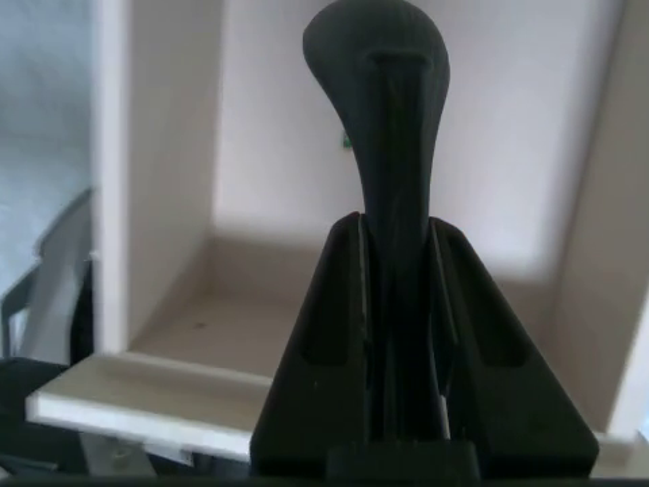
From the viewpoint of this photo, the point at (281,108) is 400 millimeters away.
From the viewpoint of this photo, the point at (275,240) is 430 millimeters away.
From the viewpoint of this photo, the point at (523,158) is 374 millimeters away.
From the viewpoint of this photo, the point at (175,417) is 277 millimeters away.
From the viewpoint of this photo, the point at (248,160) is 414 millimeters away.
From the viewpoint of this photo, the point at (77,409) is 282 millimeters away.
